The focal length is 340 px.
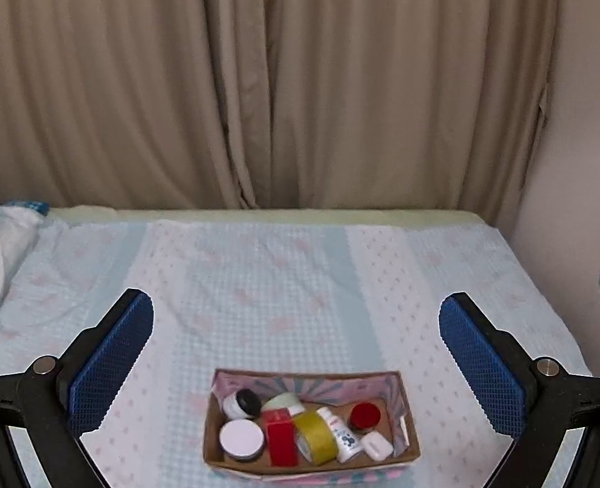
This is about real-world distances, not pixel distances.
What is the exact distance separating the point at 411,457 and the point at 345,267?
1.723 feet

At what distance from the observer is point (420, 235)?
38.30 inches

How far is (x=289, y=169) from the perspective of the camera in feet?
3.481

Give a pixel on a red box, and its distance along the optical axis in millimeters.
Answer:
(281, 437), 458 millimeters

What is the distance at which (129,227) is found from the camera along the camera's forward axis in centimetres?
93.2

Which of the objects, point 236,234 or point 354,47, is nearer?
point 354,47

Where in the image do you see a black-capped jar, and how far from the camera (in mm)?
(241,402), 523 mm

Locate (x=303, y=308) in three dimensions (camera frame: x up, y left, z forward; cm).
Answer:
(-14.7, -0.8, 76.7)

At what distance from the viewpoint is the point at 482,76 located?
2.689ft

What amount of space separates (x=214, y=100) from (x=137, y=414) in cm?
78.5

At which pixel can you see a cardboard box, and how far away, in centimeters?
(403, 451), 46.3 centimeters

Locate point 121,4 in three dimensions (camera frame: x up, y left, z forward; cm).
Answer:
(61.6, 48.3, 64.6)

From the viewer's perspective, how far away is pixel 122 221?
965 mm

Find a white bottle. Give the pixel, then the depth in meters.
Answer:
(342, 434), 0.501 meters

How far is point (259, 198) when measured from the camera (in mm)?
1111

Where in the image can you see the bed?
[276, 279]

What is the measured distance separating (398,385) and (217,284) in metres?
0.474

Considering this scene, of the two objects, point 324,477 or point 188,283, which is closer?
point 324,477

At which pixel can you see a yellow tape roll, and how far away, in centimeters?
(316,435), 46.0 centimeters

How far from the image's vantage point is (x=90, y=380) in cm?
7.3

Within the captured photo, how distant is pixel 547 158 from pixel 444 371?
2.565 feet

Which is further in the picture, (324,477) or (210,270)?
(210,270)

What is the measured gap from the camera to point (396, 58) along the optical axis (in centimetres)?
78.8
